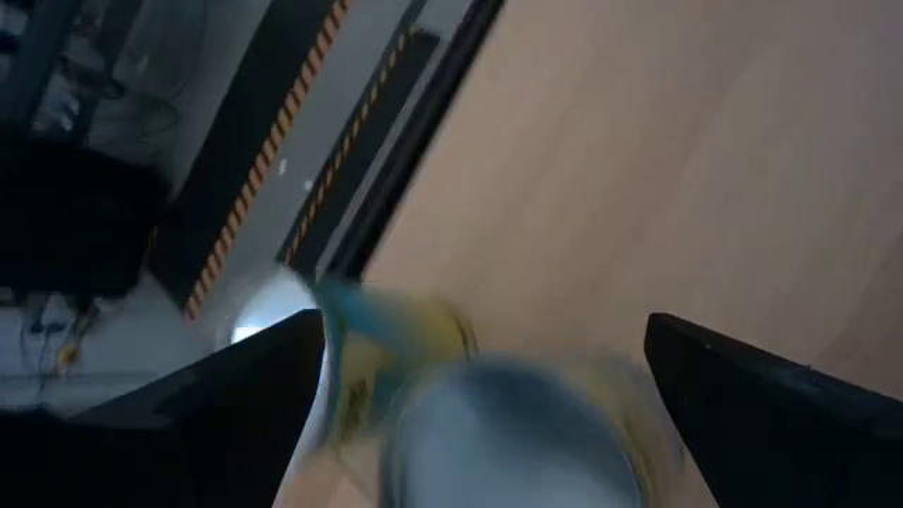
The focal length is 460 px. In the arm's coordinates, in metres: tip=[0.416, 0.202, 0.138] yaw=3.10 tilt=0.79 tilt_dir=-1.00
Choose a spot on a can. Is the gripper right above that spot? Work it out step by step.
Can: at (494, 425)
Spot straight below the gripper: (597, 359)
Offset right in the image ≈ -0.003 m
Offset up in the image ≈ -0.020 m
Image right, in the arm's axes = (cos(yaw), sin(yaw)) = (cos(3.10), sin(3.10)) = (-0.999, 0.042)
Image up, in the arm's axes = (-sin(yaw), cos(yaw)) = (-0.042, -0.999)
Move = offset right * image right + offset up * image up = -0.003 * (-0.999, 0.042) + (-0.020) * (-0.042, -0.999) = (0.004, 0.020) m
Target = tip + move = (0.416, 0.202) + (0.004, 0.020) = (0.420, 0.222) m
Length of the move = sqrt(0.004^2 + 0.020^2) = 0.02040 m
Lined up (within 0.02 m)? 0.02040 >= 0.02, so no
